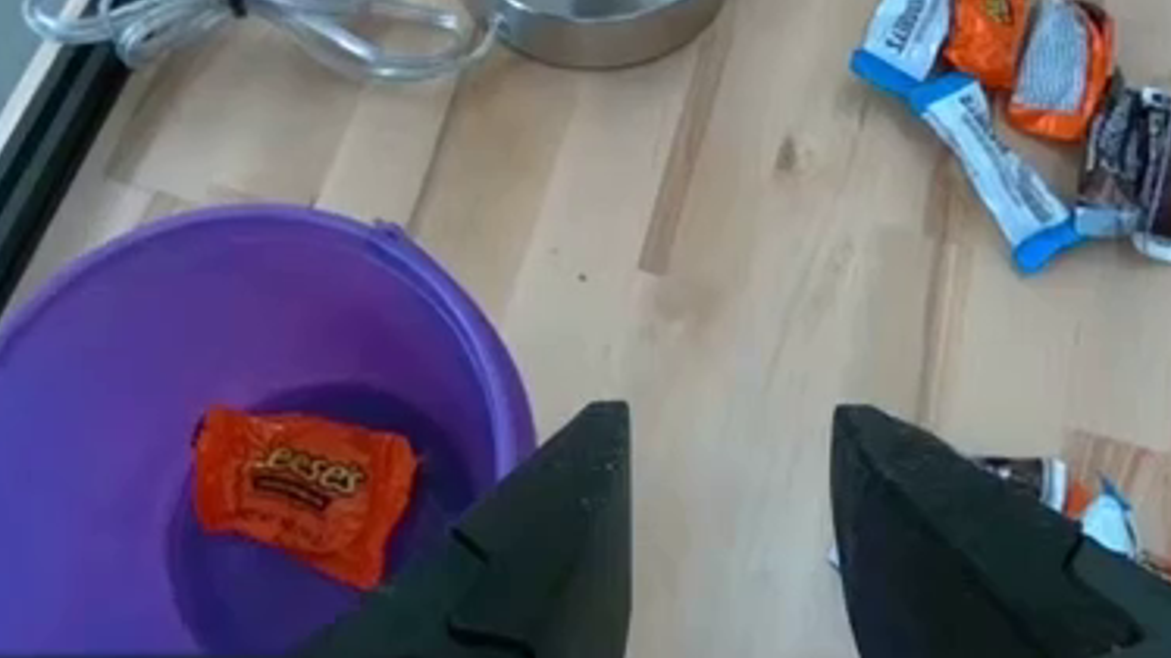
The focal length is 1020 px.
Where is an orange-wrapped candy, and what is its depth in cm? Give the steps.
Location: (305, 477)
Endpoints: (196, 471), (401, 515)
Span in the image = sqrt((401 - 196)^2 + (515 - 471)^2) = 210 px
True span ≈ 7.3 cm
Distance from the camera = focal length * true span / span in the image = 1020 * 7.3 / 210 = 35.5 cm
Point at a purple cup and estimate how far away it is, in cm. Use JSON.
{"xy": [270, 308], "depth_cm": 32.6}
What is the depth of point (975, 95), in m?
0.428
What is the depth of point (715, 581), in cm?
36.4
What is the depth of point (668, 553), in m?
0.367
